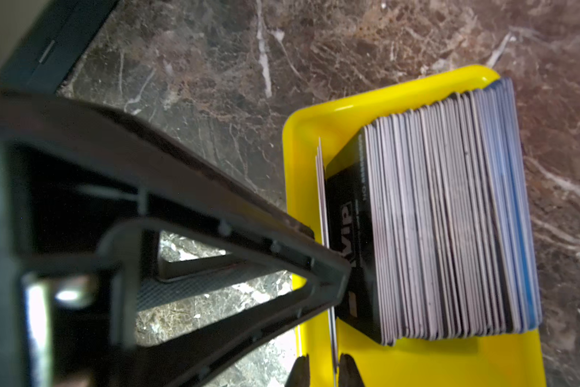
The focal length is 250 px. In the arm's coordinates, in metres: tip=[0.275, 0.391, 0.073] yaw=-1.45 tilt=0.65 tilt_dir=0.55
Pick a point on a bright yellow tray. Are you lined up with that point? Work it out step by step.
Bright yellow tray: at (474, 382)
Spot straight below the gripper: (345, 333)
Gap right in the picture ~ 0.060 m
Gap up in the picture ~ -0.010 m
Picture right, in the arm's axes = (cos(yaw), sin(yaw)) = (cos(-1.45), sin(-1.45)) = (0.121, -0.993)
Picture up, in the arm's axes = (-sin(yaw), cos(yaw)) = (0.993, 0.121)
Move = gap right * picture right + gap up * picture up = 0.060 * (0.121, -0.993) + (-0.010) * (0.993, 0.121) = (-0.003, -0.061) m
New position = tip + move = (0.275, 0.391) + (-0.003, -0.061) = (0.272, 0.330) m
Length of the move = sqrt((-0.003)**2 + (-0.061)**2) = 0.061 m
Lined up (within 0.02 m)? 0.061 >= 0.02, so no
